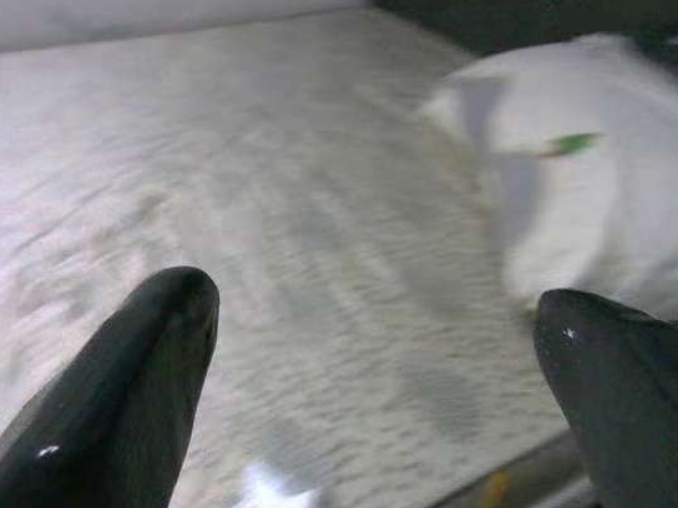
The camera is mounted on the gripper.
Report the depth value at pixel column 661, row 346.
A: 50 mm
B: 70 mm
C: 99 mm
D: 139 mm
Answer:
B
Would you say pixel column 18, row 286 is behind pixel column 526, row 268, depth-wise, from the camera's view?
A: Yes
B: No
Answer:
A
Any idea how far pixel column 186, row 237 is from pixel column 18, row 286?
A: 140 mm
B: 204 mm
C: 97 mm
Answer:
B
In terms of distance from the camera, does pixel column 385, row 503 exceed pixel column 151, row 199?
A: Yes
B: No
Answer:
B
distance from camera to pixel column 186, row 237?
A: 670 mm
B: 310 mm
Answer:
A
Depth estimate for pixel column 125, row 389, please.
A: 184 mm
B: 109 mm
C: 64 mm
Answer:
C
